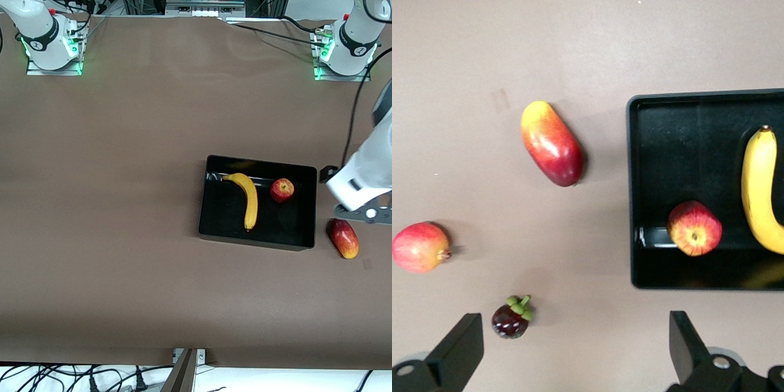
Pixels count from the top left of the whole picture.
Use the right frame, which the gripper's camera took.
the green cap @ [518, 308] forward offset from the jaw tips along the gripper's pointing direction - 35 centimetres
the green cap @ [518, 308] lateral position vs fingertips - Left by 12 centimetres
